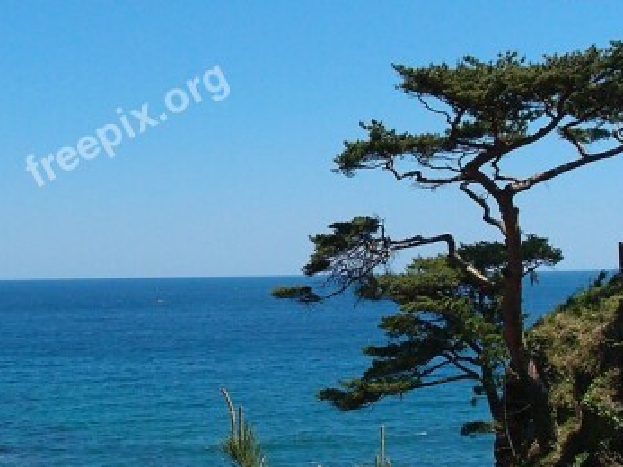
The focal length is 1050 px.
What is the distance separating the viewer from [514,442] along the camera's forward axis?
1908 cm

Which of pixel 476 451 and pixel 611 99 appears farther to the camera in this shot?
pixel 476 451

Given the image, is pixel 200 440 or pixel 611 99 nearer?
pixel 611 99

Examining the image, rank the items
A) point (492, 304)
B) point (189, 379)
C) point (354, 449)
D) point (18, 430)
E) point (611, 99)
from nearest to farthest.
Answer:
1. point (611, 99)
2. point (492, 304)
3. point (354, 449)
4. point (18, 430)
5. point (189, 379)

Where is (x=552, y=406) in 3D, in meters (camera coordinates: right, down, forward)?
(3.98, 2.89, 18.46)

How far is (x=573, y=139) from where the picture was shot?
1693 centimetres

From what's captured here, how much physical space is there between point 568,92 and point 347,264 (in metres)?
4.51

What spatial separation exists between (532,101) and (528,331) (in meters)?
5.94

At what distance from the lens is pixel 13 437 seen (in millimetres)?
48050

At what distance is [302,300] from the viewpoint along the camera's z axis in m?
18.1

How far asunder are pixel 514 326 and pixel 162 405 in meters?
42.3

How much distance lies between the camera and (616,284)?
21.7m

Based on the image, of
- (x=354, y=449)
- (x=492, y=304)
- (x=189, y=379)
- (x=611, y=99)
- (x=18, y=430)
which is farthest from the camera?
(x=189, y=379)

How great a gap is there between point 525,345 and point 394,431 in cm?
2879

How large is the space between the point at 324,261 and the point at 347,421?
3435 centimetres

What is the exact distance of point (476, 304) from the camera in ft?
64.0

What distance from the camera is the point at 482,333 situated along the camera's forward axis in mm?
17954

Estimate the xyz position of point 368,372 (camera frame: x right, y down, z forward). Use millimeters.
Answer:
(949, 2385, 18462)

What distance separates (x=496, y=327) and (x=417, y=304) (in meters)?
1.47

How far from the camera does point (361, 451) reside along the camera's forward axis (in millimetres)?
42005

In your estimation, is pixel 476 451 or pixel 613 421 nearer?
pixel 613 421

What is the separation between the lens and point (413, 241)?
18.2 m

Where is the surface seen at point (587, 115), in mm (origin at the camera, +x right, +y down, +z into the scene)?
(4203, -1826, 16734)
